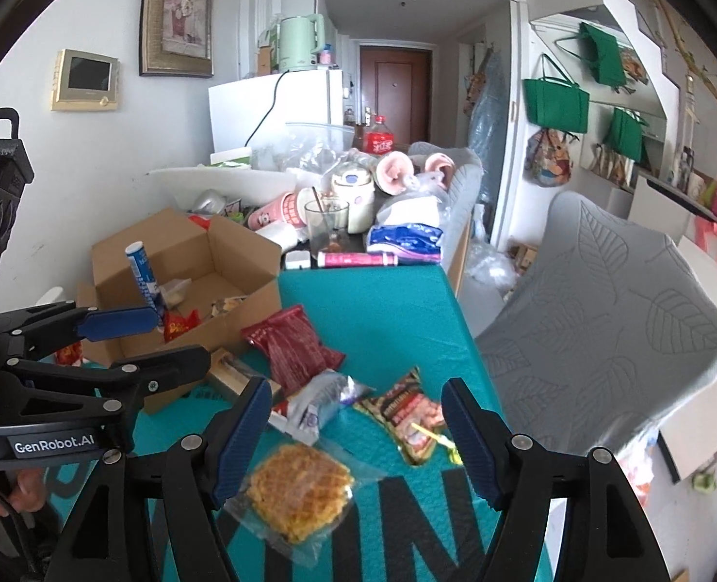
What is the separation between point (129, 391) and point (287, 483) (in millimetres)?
179

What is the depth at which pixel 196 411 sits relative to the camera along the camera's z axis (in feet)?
0.956

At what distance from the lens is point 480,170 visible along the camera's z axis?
1.826 ft

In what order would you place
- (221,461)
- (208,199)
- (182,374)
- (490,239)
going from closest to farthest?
(221,461) → (182,374) → (208,199) → (490,239)

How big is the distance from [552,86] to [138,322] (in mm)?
2062

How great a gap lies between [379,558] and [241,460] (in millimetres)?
200

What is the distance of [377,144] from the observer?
83.6cm

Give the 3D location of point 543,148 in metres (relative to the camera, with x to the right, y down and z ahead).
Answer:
(1.175, -0.921, 1.479)

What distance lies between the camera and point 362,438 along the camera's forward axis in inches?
10.83

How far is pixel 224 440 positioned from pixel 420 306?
396 millimetres

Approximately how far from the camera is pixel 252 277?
420mm

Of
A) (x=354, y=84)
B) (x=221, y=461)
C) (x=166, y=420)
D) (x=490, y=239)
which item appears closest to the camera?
(x=221, y=461)

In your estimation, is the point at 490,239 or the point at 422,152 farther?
the point at 490,239

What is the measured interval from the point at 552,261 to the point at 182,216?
752mm

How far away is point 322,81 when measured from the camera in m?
0.872

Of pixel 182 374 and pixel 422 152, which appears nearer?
pixel 182 374

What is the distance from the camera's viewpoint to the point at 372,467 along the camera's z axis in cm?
24.7

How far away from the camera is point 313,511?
19.1cm

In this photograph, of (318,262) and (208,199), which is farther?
(208,199)

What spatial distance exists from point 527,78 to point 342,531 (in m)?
2.146

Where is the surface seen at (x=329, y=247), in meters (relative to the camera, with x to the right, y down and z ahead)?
(-0.056, -0.083, 0.572)

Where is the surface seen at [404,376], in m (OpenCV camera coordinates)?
(0.048, 0.090, 0.302)

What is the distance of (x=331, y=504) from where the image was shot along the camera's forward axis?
19.8cm
